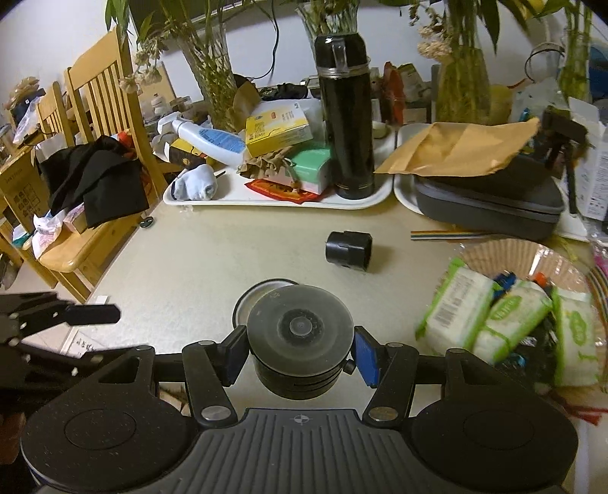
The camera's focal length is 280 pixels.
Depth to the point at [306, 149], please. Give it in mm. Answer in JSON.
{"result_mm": 414}
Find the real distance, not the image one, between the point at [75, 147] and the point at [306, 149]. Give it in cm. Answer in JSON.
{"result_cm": 80.5}
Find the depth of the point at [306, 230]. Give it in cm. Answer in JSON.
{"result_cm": 39.4}
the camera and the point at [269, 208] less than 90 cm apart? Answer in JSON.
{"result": true}
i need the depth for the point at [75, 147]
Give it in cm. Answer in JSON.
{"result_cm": 65.4}
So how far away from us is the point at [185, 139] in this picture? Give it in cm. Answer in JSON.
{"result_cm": 51.4}
